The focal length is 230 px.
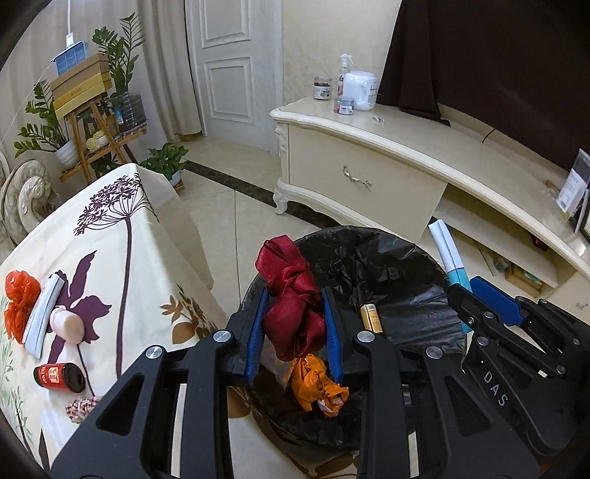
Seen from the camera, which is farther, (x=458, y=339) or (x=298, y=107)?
(x=298, y=107)

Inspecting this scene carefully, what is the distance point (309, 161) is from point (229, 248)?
50.9 cm

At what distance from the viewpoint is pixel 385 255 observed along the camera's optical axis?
0.959 feet

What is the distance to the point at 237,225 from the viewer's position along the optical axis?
1081mm

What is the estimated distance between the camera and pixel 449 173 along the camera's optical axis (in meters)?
0.50

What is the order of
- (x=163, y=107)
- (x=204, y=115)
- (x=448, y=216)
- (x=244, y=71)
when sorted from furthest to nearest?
(x=204, y=115), (x=163, y=107), (x=244, y=71), (x=448, y=216)

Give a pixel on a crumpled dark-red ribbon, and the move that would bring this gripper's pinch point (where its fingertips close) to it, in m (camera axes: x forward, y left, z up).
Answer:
(291, 295), offset (-0.029, 0.001, 0.009)

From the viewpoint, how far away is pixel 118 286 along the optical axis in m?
0.14

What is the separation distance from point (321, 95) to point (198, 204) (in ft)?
2.81

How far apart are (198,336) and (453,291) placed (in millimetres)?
174

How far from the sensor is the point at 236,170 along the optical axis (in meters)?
1.41

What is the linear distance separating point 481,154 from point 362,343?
94.7 cm

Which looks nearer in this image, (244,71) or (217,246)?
(217,246)

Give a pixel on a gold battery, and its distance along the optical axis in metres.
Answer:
(371, 317), 0.296 metres

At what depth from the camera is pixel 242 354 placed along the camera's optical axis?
72 millimetres

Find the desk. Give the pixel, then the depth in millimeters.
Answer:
(122, 258), 159 millimeters

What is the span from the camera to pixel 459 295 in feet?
0.40

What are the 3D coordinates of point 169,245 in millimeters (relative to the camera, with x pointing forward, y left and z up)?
(210, 130, -8)

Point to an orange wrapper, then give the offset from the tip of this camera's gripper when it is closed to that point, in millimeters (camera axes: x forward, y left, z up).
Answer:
(313, 383), offset (69, -19, -115)

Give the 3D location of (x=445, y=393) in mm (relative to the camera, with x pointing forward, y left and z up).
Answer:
(45, -45, -47)

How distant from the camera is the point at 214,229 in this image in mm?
1065
